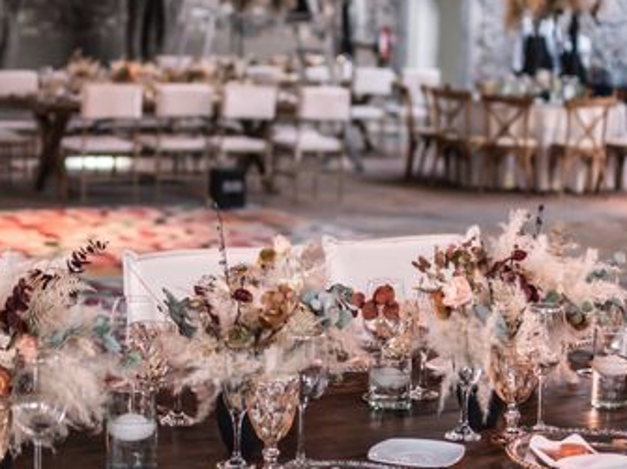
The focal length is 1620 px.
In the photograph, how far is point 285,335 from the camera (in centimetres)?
281

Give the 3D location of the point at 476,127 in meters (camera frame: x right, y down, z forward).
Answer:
(1.37, -0.90, 13.75)

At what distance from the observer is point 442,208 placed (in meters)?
12.1

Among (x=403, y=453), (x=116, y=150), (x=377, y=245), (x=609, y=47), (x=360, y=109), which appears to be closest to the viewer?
(x=403, y=453)

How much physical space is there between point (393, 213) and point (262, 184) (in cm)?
170

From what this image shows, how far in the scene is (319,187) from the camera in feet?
43.8

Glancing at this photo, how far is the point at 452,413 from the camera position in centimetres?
325

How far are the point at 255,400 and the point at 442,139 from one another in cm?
1106

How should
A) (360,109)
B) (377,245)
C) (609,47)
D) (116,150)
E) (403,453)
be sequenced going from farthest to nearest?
(609,47) → (360,109) → (116,150) → (377,245) → (403,453)

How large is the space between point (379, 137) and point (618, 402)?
566 inches

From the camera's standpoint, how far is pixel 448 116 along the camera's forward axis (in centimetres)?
1392

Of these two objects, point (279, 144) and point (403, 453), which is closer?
point (403, 453)

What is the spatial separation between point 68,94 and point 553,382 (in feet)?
29.6

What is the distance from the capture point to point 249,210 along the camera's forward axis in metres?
11.6

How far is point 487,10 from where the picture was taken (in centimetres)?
2007

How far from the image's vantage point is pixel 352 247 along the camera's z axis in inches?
170

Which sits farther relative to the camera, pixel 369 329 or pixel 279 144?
pixel 279 144

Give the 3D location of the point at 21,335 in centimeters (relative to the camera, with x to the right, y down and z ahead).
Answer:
(-48, 17, 264)

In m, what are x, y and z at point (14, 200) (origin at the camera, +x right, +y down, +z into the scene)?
(-2.19, -0.25, 11.74)

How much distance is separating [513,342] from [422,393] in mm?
371

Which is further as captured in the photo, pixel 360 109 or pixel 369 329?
pixel 360 109

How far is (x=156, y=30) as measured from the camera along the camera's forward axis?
714 inches

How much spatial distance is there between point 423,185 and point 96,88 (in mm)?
3475
